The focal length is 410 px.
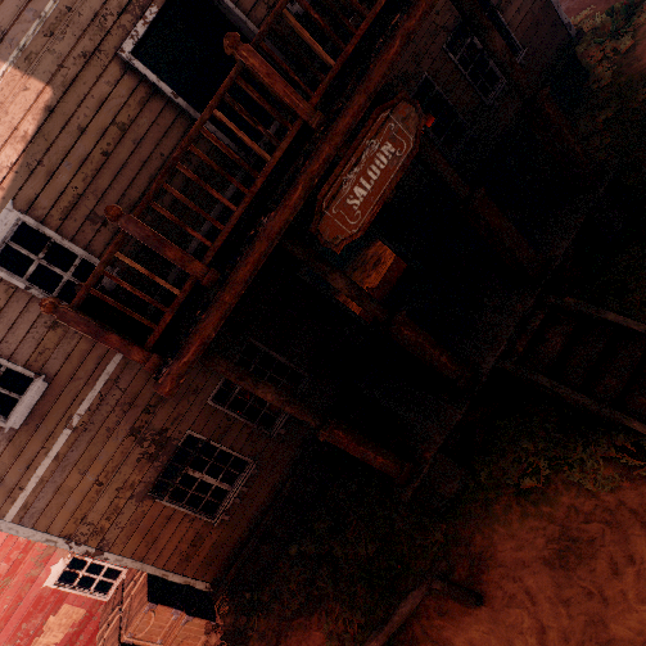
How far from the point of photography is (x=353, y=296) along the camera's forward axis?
518 cm

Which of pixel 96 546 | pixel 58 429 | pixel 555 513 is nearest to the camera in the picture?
pixel 555 513

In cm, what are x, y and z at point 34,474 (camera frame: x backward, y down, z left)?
(-651, 247, 468)

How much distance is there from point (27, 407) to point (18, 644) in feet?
25.2

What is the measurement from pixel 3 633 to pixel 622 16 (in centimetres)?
2063

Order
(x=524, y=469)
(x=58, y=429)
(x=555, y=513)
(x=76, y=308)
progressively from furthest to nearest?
1. (x=58, y=429)
2. (x=524, y=469)
3. (x=555, y=513)
4. (x=76, y=308)

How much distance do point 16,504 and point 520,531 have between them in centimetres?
765

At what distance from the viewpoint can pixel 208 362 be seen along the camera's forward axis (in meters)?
4.60

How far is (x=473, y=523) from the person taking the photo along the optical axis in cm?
582

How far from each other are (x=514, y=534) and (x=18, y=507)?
24.8 ft

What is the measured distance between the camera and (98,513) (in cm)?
696

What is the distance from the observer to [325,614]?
6.88 meters

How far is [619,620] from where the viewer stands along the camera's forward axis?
4.05m

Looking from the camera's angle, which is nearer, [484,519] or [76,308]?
[76,308]

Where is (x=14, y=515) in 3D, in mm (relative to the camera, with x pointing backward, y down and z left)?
(-6490, 3142, 5001)

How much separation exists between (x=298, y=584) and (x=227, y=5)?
397 inches

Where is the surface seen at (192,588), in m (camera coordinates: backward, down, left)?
(-9.60, 6.46, 3.18)

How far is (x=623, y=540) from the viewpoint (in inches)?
174

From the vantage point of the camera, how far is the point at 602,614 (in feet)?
13.7

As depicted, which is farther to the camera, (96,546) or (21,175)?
(96,546)

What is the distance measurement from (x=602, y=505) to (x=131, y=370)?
698cm

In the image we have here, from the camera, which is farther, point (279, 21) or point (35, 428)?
point (279, 21)

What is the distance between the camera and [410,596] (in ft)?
16.2
